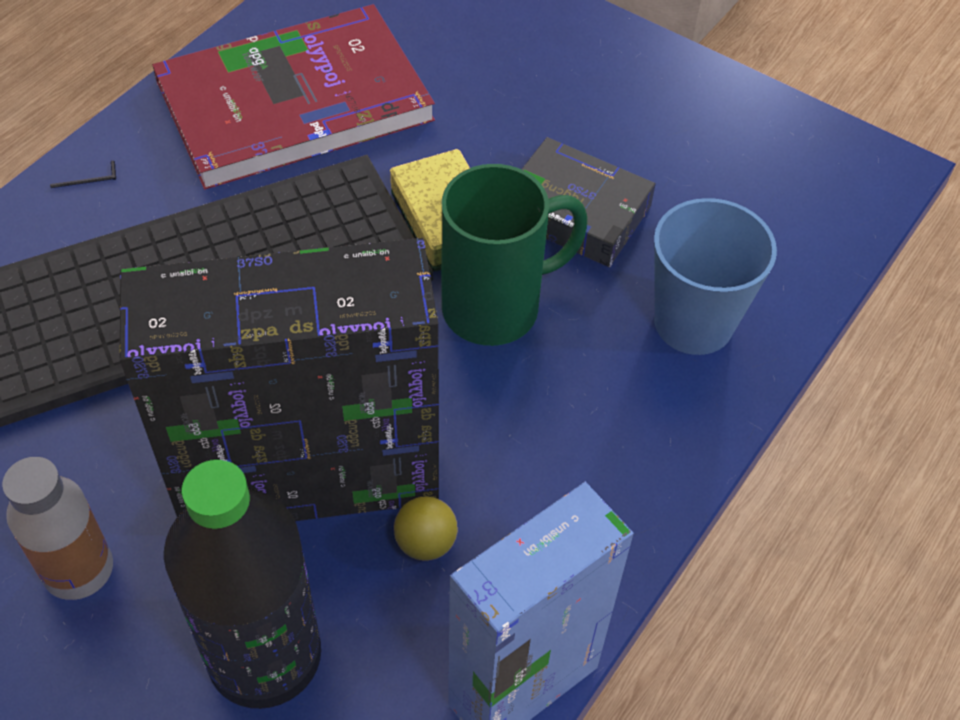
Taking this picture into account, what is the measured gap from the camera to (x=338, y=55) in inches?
40.86

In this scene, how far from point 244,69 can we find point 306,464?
16.39 inches

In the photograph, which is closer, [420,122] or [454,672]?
[454,672]

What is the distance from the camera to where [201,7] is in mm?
2074

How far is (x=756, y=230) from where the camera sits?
85.5 centimetres

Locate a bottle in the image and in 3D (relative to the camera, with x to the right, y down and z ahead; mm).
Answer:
(243, 587), at (-117, 112, 617)

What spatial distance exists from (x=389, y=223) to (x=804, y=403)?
881 millimetres

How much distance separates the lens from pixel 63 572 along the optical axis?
742mm

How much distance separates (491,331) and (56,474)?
31.6 cm

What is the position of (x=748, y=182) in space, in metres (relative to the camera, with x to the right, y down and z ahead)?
(0.213, -0.141, 0.992)

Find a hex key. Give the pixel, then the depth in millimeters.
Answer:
(88,180), 972 millimeters

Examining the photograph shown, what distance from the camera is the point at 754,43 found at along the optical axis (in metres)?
2.057

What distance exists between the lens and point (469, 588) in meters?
0.592

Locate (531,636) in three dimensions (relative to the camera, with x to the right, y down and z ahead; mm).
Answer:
(26, 137, 621)

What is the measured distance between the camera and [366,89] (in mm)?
1015

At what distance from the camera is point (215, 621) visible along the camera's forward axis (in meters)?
0.635

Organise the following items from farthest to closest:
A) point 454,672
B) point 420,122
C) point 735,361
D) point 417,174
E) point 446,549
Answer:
point 420,122, point 417,174, point 735,361, point 446,549, point 454,672

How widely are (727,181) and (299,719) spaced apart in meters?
0.532

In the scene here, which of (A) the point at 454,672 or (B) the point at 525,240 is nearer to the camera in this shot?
(A) the point at 454,672
